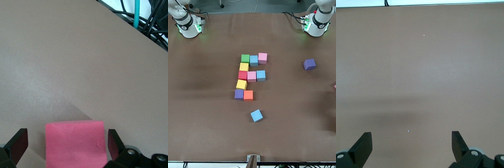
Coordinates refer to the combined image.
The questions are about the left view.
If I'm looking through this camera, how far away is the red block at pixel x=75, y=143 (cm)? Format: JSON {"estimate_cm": 13.3}
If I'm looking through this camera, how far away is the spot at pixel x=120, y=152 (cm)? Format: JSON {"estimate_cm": 11.2}
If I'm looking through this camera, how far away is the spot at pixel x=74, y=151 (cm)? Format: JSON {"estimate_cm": 13.1}
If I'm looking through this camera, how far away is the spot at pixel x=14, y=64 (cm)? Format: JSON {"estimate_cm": 20.5}
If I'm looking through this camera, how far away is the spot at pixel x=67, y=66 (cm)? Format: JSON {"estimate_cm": 21.5}
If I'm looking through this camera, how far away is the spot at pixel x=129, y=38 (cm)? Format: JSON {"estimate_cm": 24.2}
